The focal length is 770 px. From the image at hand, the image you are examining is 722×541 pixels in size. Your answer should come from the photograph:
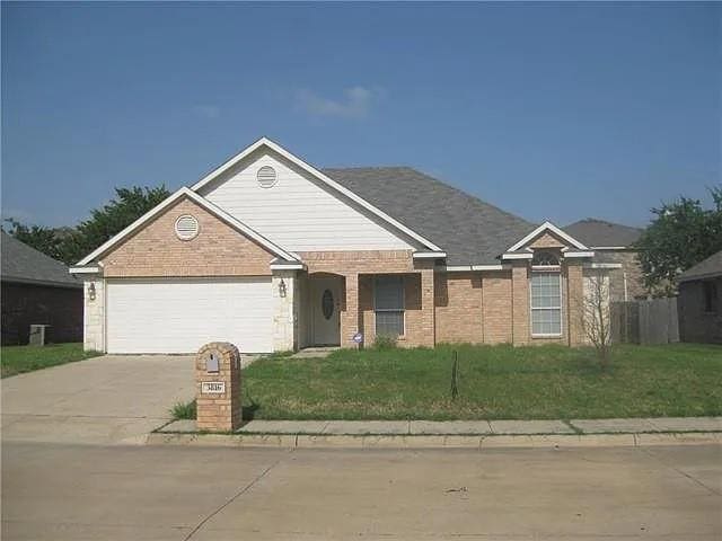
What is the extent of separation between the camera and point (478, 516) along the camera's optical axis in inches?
279

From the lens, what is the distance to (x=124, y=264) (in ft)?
72.5

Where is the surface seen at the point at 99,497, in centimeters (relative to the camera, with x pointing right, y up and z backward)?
(-266, -231, -789)

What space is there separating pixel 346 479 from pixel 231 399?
361 cm

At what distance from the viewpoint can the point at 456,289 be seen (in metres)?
23.9

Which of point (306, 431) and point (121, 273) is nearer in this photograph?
point (306, 431)

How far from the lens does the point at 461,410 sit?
508 inches

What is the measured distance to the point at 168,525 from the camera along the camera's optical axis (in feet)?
22.4

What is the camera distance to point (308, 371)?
16844 mm

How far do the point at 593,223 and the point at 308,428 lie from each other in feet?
134

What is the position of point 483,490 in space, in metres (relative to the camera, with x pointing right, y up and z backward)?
(1.28, -2.31, -8.11)

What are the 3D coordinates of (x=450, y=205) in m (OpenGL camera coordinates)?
(3.21, 2.32, -27.72)

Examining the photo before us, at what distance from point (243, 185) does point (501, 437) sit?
14623 mm

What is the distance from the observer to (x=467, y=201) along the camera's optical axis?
91.8ft

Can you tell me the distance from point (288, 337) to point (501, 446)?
11.3 metres

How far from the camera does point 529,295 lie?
77.2 feet

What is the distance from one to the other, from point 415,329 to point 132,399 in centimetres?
1032

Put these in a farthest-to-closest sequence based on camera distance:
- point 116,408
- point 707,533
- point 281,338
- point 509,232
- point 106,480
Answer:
point 509,232 > point 281,338 > point 116,408 > point 106,480 > point 707,533

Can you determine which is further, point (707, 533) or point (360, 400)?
point (360, 400)

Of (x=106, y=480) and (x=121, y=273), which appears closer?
(x=106, y=480)

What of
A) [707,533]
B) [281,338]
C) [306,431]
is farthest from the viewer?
[281,338]

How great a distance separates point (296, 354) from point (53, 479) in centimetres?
1265

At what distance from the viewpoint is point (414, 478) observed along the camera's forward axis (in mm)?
8789
